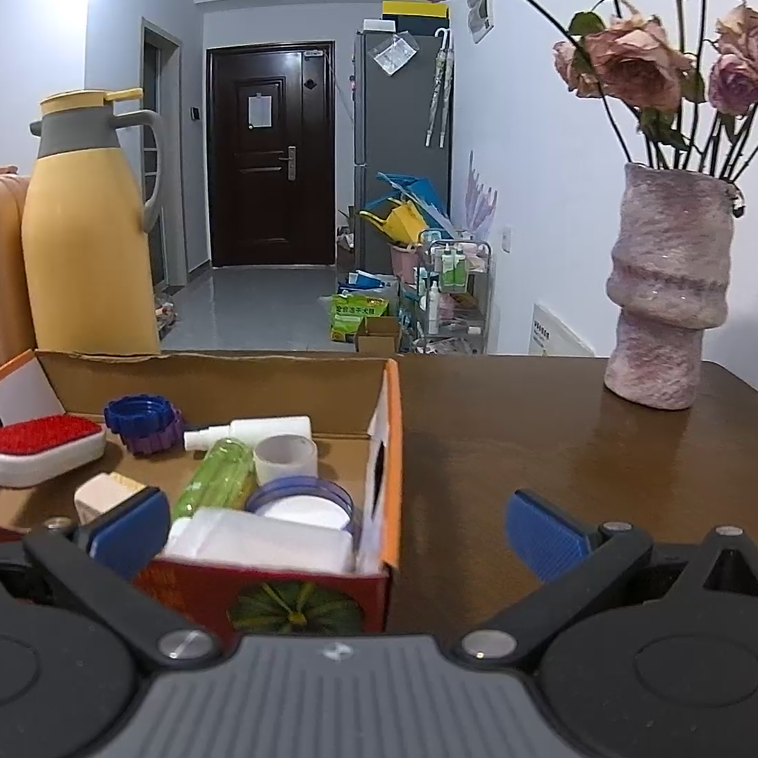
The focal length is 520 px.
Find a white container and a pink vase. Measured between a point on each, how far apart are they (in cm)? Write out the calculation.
White container: at (251, 432), depth ≈ 37.3 cm
Pink vase: at (672, 259), depth ≈ 39.5 cm
Difference across the image ≈ 39.6 cm
Depth difference = 39.5 - 37.3 = 2.2 cm
Straight-line distance = √(difference across the image² + depth difference²) = √(39.6² + 2.2²) = 39.7 cm
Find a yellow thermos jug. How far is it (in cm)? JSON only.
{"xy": [85, 219], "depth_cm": 43.8}
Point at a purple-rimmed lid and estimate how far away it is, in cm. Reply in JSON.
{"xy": [282, 488], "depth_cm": 32.9}
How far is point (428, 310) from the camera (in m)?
2.039
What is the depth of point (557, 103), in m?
1.174
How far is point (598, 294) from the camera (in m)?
1.044
